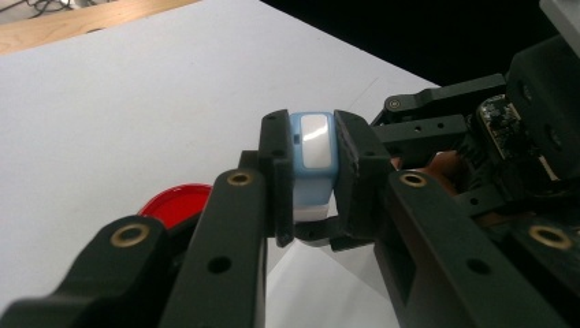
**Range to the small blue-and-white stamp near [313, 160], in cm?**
9.9 cm

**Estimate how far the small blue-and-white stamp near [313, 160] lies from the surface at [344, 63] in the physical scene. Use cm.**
36.3 cm

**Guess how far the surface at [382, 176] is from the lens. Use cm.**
8.4 cm

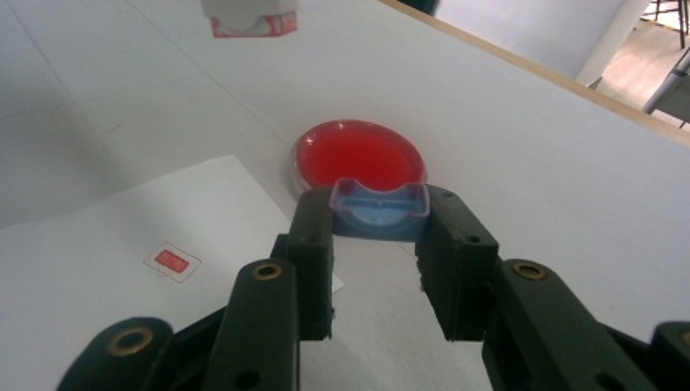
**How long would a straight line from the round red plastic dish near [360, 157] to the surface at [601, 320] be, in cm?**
14.7 cm

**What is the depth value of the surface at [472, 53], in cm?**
39.7 cm

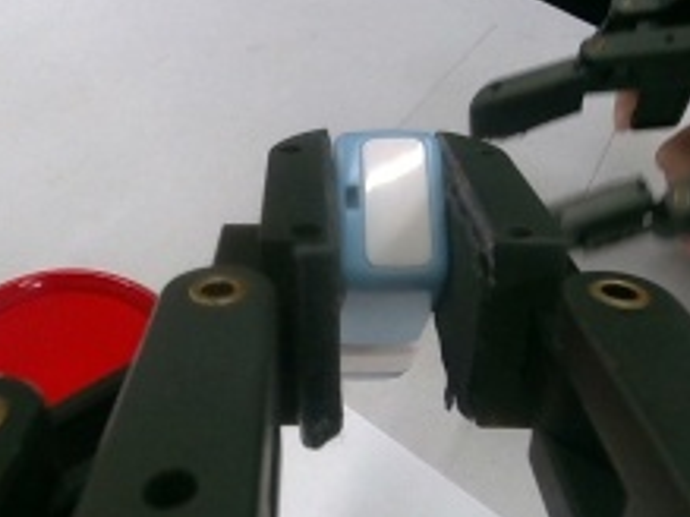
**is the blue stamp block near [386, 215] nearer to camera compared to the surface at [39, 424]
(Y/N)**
N

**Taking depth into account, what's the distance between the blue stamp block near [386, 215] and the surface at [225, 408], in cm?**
4.8 cm

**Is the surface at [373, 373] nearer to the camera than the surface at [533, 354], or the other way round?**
The surface at [533, 354]

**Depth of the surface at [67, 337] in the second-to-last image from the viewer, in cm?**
12.9 cm

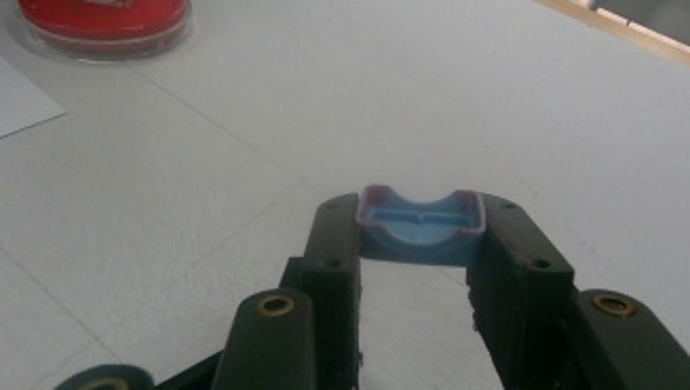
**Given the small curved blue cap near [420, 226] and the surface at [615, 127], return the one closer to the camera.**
The small curved blue cap near [420, 226]

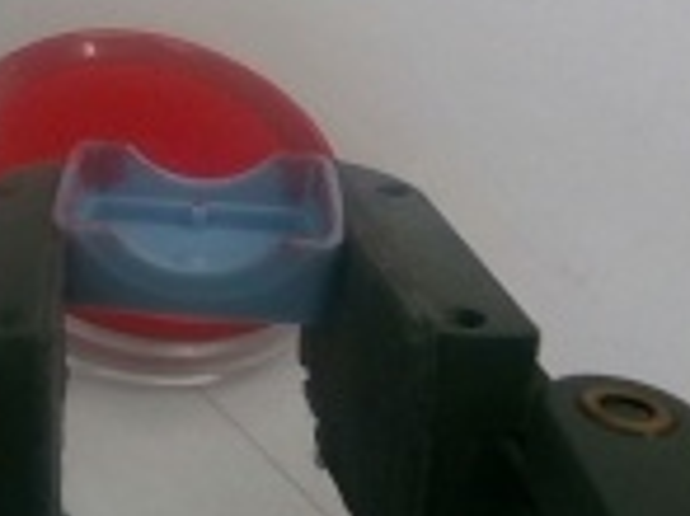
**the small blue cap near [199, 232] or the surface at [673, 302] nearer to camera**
The small blue cap near [199, 232]

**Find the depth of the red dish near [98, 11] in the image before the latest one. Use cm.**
23.6 cm

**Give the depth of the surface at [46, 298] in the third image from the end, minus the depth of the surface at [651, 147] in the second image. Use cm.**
-8.6 cm

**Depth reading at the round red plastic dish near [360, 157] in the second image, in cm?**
21.1 cm

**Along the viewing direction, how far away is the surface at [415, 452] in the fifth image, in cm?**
7.6 cm

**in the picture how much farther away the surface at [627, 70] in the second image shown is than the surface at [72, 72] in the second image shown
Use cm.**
204.3 cm

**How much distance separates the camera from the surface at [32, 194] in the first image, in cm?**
20.4 cm

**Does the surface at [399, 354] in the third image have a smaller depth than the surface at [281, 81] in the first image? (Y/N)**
Y

